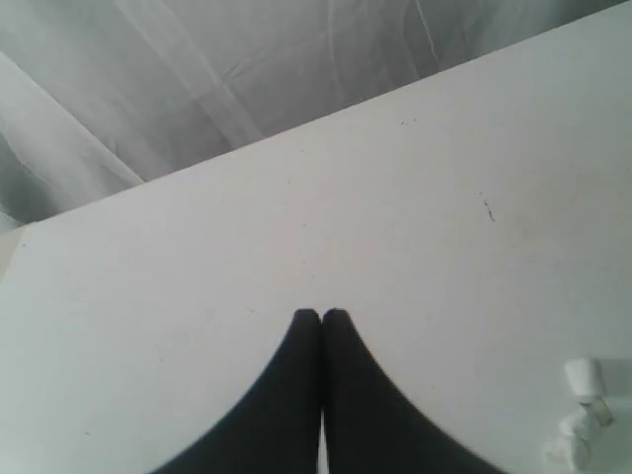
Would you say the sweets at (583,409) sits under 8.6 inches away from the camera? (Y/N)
N
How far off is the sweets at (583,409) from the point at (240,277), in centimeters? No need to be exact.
37
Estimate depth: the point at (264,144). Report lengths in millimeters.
738
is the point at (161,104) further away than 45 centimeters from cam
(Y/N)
Y
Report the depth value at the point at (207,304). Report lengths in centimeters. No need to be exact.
57
